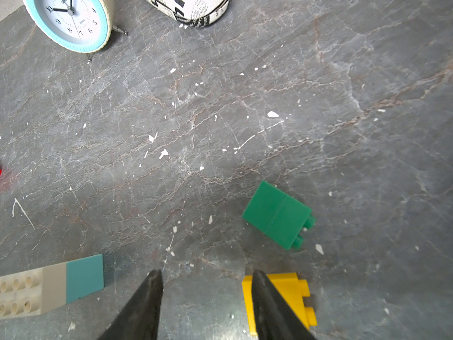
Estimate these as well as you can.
How far forward until the jaws are level with the light-blue plastic brick at (x=84, y=277)? Use centimeters. Number only.
Answer:
5.6
Could you tell me the side and height adjustment to line the gripper up with the pale-blue alarm clock at (x=74, y=20)? Use centimeters.
Answer:
left 16.0 and up 13.4
to reach the light-blue plastic brick at (x=84, y=277) do the jaws go right? Write 1 for yes and 0 for no.
Answer:
0
What's the range from the camera to the pale-blue alarm clock at (x=74, y=20)? Use centimeters. Number only.
Answer:
22.2
